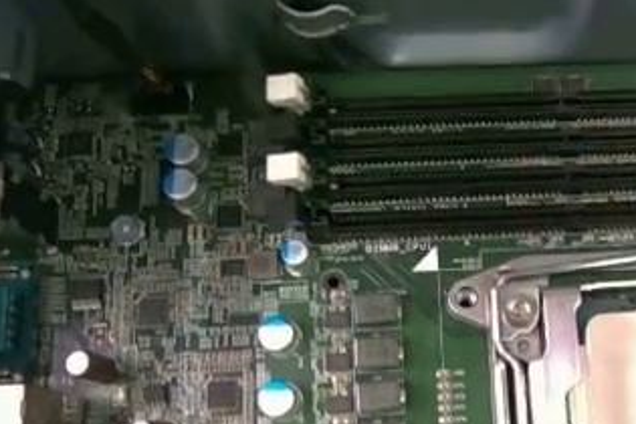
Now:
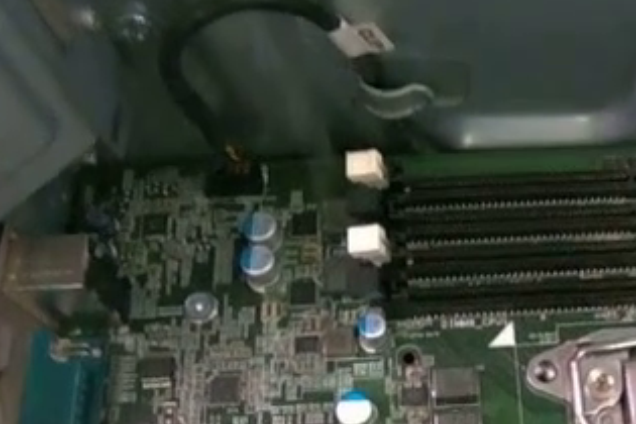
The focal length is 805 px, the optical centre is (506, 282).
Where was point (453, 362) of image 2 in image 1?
[376, 287]
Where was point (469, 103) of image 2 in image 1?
[395, 22]
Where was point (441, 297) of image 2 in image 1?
[365, 222]
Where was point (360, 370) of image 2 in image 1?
[285, 293]
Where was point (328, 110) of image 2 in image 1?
[250, 26]
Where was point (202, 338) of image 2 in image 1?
[130, 260]
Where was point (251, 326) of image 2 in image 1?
[178, 248]
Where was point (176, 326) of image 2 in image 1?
[104, 248]
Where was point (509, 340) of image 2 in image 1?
[433, 265]
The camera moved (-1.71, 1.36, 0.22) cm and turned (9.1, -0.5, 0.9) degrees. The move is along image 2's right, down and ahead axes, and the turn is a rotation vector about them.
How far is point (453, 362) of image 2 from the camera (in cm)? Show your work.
Same point in image 1: (376, 287)
Lens distortion: small
With the camera's turn undone = (376, 287) rotated by (-9.1, 0.5, -0.9) degrees = (383, 418)
Disparity in x = 383 - 453 = -70 px
Pixels from centre = 383 - 506 = -123 px
Depth = (focal length * move right - pixels from centre * move ahead) / disparity = (805 * (-1.71) - (-123) * 0.22) / (-70) = (-1376.55 - (-27.06)) / (-70) = -1349.49 / (-70) = 19.3 cm
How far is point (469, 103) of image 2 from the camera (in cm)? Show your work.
Same point in image 1: (395, 22)
Lens distortion: small
With the camera's turn undone = (395, 22) rotated by (-9.1, 0.5, -0.9) degrees = (403, 159)
Disparity in x = 403 - 469 = -66 px
Pixels from centre = 403 - 506 = -103 px
Depth = (focal length * move right - pixels from centre * move ahead) / disparity = (805 * (-1.71) - (-103) * 0.22) / (-66) = (-1376.55 - (-22.66)) / (-66) = -1353.89 / (-66) = 20.5 cm
